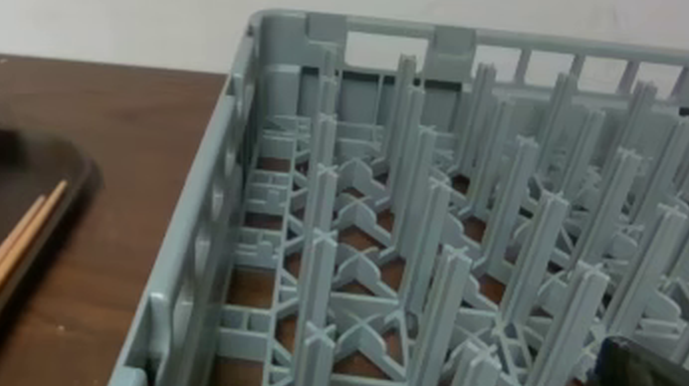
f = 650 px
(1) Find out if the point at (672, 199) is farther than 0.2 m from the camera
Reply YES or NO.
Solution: YES
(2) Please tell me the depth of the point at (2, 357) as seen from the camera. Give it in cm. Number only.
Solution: 28.8
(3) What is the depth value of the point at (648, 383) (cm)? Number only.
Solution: 8.8
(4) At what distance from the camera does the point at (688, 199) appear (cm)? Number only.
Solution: 48.1
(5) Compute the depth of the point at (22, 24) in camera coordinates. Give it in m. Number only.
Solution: 0.574
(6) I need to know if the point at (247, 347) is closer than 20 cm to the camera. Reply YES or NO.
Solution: NO
